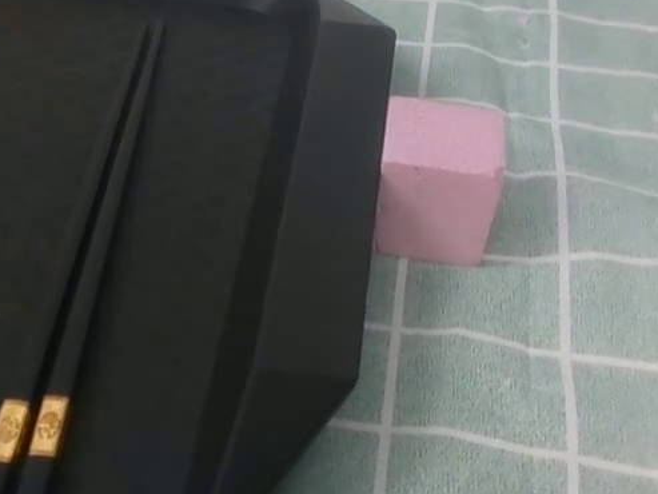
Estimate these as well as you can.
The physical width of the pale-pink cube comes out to 3.5 cm.
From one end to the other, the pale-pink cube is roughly 5.0 cm.
